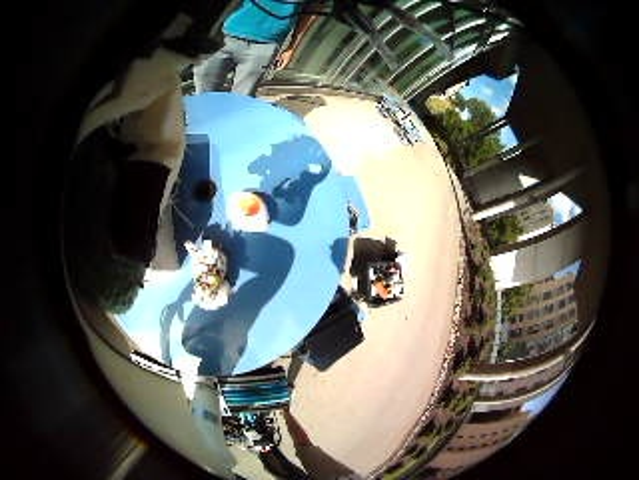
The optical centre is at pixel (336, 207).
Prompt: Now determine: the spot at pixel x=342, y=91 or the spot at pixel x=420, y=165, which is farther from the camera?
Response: spot at pixel x=420, y=165

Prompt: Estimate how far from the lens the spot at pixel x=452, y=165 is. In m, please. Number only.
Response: 6.04

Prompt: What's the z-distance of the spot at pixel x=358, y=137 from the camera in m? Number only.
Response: 2.42

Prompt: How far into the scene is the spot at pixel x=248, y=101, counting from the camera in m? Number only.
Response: 0.51

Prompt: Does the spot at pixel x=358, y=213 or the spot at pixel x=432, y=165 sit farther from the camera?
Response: spot at pixel x=432, y=165

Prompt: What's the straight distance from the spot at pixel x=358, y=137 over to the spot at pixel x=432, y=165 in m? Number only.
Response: 3.82

